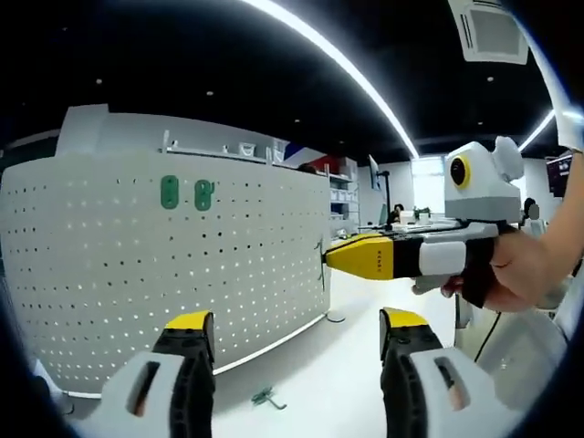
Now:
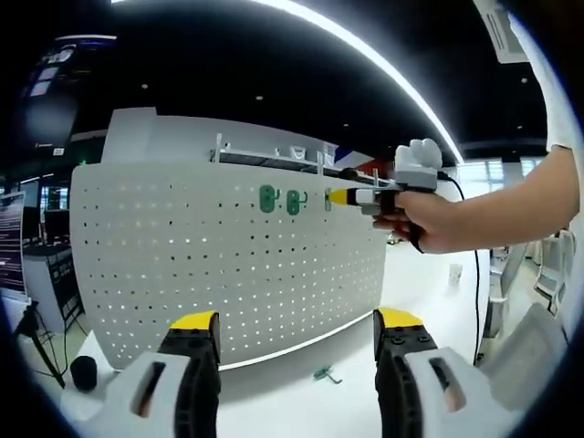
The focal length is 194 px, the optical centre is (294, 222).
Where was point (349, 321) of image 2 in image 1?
[291, 332]
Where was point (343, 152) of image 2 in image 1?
[294, 149]
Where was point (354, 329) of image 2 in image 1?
[296, 342]
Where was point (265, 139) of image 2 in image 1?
[214, 136]
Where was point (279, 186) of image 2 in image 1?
[184, 176]
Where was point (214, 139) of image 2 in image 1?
[162, 136]
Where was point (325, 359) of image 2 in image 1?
[261, 380]
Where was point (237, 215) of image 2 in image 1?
[135, 214]
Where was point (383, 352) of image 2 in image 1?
on the gripper
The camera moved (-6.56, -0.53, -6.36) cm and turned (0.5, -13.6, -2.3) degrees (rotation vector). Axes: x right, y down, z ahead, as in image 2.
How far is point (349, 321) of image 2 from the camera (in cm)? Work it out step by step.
In image 1: (291, 332)
Lens distortion: too large to triangulate
Depth by eye ≈ 45.2 cm
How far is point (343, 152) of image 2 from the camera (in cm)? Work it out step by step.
In image 1: (294, 149)
Lens distortion: small
Corrected for the turn = (294, 149) rotated by (-0.5, 13.6, 2.3) degrees = (344, 150)
Shift in y = 150 − 152 = -2 px, too small to triangulate
Depth by eye ≈ 402.4 cm
